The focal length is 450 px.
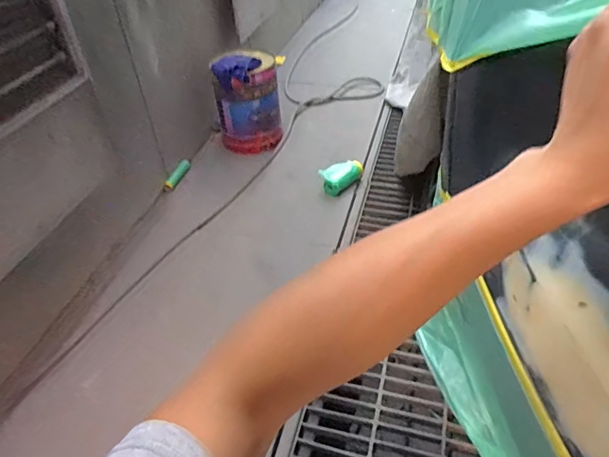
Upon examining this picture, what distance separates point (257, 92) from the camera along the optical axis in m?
1.681

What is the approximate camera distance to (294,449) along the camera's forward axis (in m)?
0.975

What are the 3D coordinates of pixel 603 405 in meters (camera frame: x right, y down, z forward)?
(0.243, 0.143, 0.369)

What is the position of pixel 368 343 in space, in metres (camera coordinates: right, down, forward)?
(0.040, 0.072, 0.285)

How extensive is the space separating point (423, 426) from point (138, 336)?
2.690 feet

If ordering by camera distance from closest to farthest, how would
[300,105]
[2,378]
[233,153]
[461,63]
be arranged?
[461,63]
[2,378]
[233,153]
[300,105]

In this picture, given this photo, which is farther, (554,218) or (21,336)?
(21,336)

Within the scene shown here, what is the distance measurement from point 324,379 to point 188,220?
4.477 ft

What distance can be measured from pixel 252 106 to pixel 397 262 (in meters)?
1.542

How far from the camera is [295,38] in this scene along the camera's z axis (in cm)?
247.1

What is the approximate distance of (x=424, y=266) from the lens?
10.76 inches

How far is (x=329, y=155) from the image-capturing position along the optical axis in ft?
5.949

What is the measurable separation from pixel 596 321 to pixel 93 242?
1250mm

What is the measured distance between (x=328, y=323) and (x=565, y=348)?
0.260m

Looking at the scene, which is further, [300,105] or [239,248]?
[300,105]

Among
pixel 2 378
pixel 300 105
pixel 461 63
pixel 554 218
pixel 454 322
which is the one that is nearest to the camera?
pixel 554 218

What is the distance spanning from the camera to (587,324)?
38.6 centimetres

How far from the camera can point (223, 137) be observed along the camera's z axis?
1785mm

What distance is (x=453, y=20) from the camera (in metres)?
0.779

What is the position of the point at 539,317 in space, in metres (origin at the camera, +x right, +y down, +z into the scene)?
(0.235, 0.089, 0.454)

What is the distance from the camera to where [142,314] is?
1338 millimetres

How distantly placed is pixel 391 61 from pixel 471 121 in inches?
85.38
